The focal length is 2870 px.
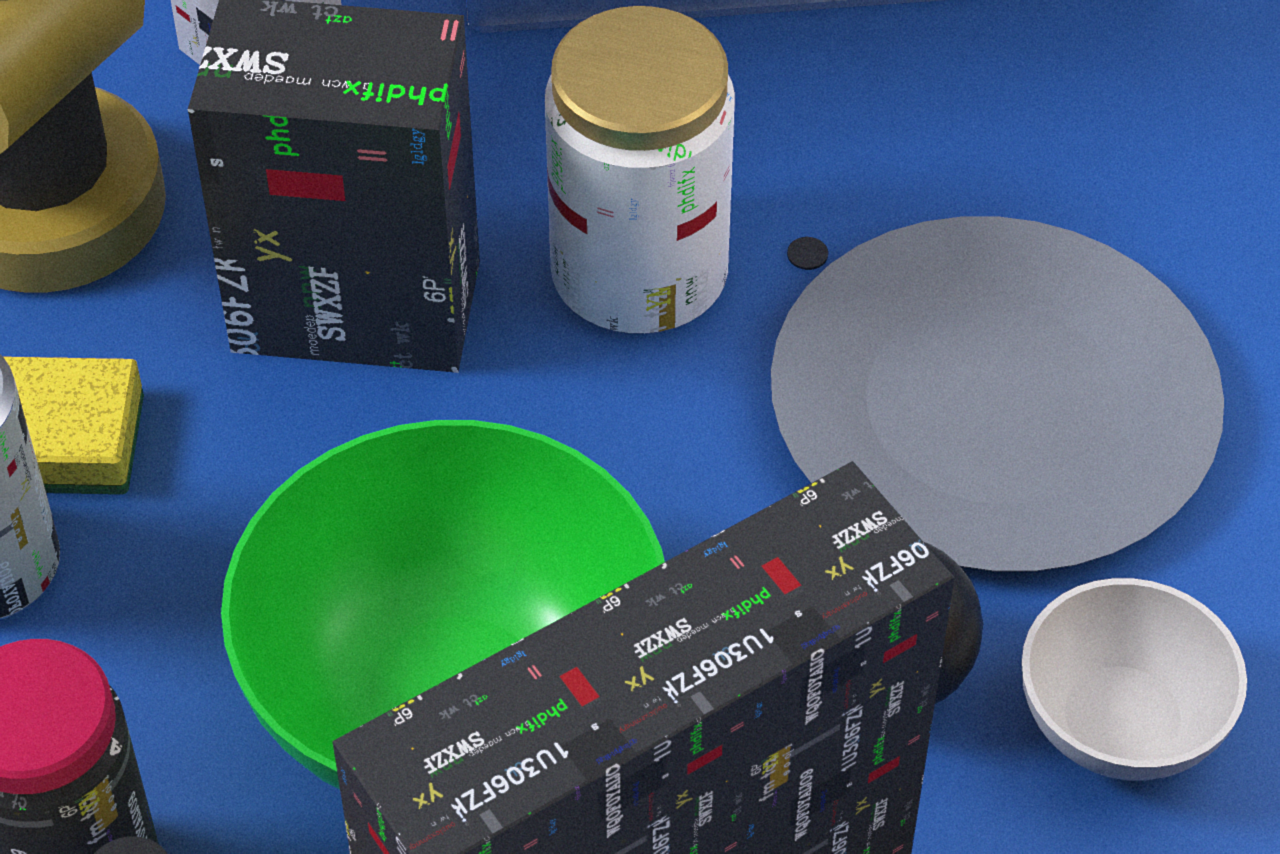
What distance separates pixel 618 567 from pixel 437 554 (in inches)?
3.31

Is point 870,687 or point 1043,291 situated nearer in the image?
point 870,687

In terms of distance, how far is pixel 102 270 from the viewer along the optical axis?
52.45 inches

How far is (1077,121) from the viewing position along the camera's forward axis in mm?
1403

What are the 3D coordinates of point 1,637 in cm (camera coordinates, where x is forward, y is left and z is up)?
(121.9, 27.1, -8.9)

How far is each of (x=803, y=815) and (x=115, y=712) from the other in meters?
0.267

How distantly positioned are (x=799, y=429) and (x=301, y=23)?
0.279 m

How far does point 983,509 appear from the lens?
125.3cm

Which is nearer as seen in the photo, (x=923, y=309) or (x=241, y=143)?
(x=241, y=143)

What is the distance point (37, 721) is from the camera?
1.037 m

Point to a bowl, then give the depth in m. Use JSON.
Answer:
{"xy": [1132, 678], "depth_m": 1.202}

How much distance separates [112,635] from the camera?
1.220 m

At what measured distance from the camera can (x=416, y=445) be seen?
3.948 ft

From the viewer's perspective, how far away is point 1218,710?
1.175m

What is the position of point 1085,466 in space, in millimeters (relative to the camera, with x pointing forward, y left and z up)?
(1270, -197, -17)

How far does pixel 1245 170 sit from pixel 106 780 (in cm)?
64.2

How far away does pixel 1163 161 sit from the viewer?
1.387 metres

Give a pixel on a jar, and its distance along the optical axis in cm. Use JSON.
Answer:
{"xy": [639, 168], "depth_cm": 122.6}

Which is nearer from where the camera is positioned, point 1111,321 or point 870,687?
point 870,687
